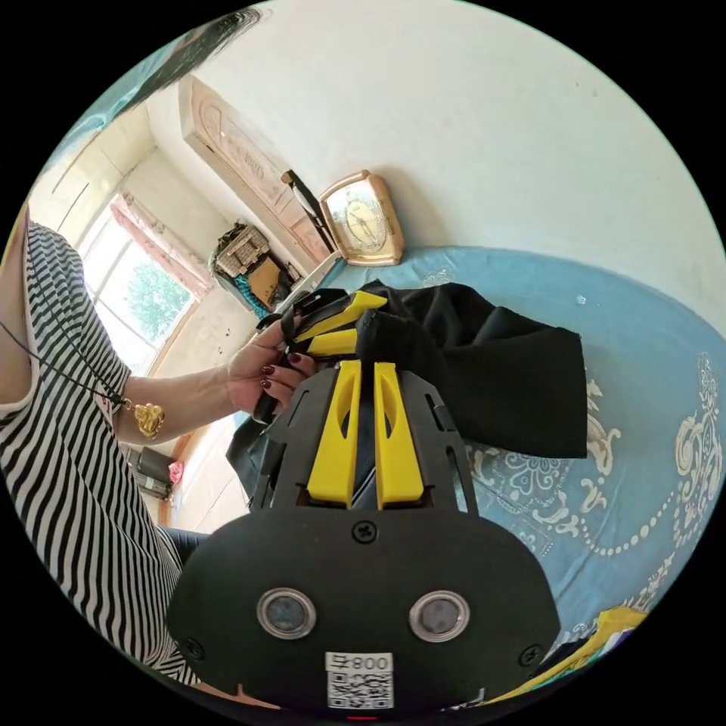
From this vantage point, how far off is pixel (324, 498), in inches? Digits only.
2.3
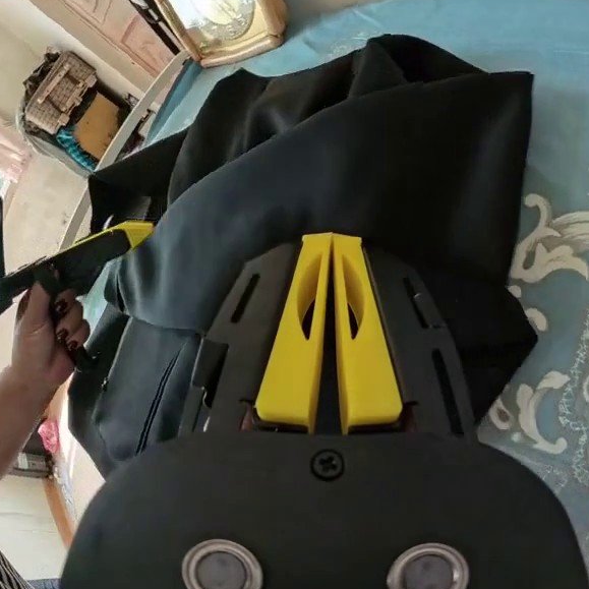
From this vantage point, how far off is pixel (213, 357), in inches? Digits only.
3.0
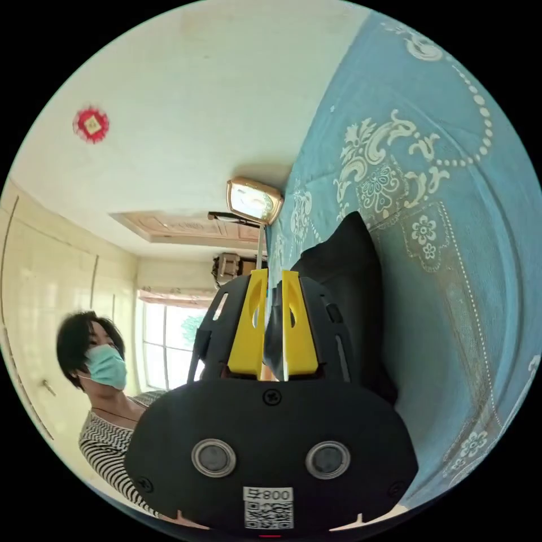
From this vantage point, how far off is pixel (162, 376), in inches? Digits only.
122.6
